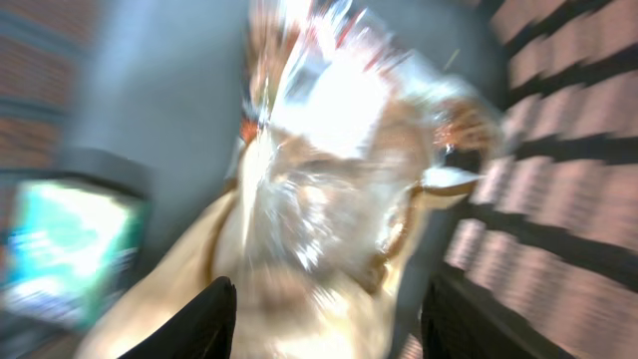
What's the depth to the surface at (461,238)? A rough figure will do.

Roughly 0.18 metres from the viewpoint.

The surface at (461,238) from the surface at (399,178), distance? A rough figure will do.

Just about 0.05 metres.

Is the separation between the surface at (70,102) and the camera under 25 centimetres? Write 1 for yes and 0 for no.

1

